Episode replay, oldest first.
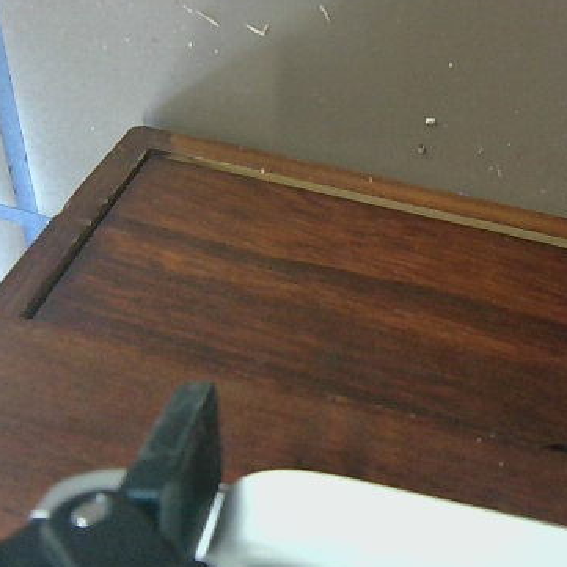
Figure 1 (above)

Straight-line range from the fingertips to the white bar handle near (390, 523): 44mm.
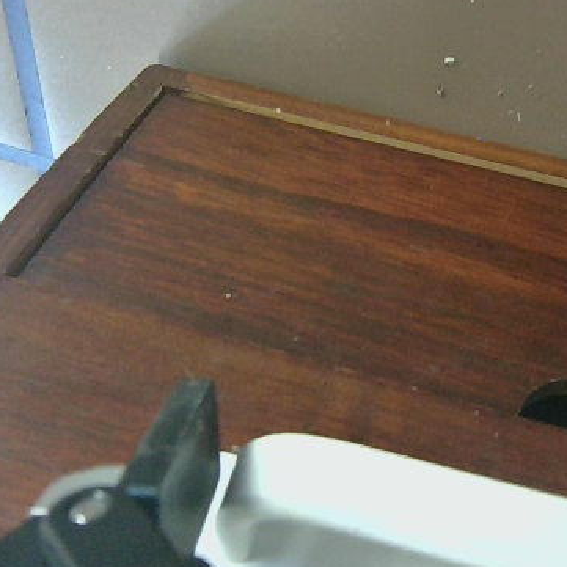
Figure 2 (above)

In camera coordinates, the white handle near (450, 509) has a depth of 144mm.
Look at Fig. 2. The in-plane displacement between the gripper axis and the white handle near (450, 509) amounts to 2mm right and 17mm down.
